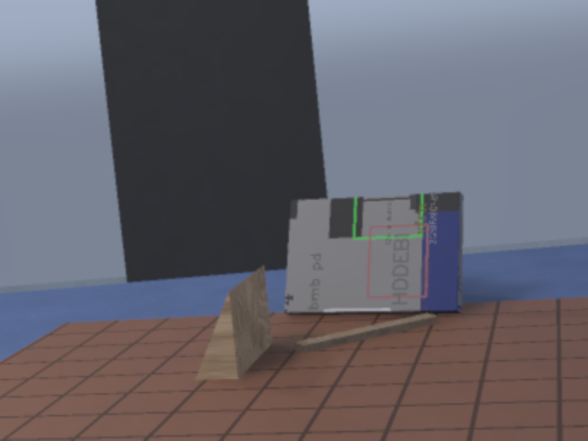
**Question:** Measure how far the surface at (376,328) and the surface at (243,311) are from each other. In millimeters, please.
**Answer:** 94

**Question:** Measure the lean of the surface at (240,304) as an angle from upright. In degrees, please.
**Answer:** 0

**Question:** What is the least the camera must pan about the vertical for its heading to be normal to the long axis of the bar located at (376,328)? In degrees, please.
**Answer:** 28

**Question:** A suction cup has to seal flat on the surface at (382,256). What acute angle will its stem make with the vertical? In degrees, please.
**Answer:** 66

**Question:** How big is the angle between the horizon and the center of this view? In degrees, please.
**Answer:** 8

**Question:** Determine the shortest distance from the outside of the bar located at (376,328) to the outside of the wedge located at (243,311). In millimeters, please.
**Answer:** 18

